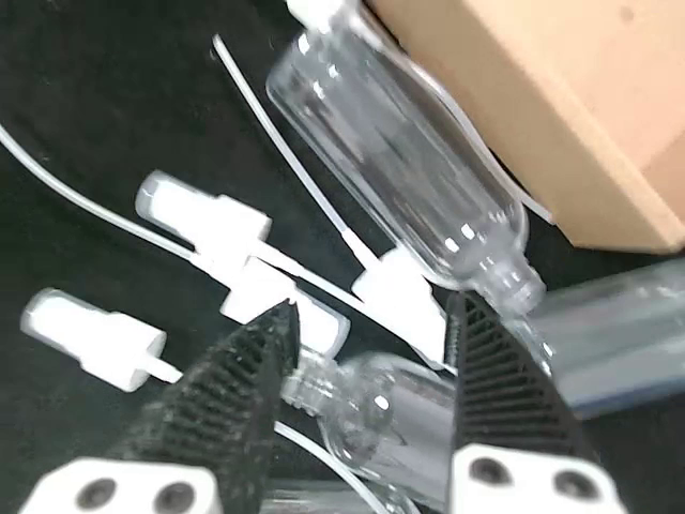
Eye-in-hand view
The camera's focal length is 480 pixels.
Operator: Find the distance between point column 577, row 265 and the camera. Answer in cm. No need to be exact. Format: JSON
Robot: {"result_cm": 19}
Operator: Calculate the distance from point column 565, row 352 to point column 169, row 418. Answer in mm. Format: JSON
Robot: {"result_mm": 136}
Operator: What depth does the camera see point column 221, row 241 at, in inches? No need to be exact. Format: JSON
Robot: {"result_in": 7}
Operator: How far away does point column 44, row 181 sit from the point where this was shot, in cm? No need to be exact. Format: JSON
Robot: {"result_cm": 18}
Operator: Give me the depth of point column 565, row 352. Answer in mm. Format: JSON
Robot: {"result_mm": 170}
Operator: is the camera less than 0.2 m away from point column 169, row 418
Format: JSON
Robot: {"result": true}
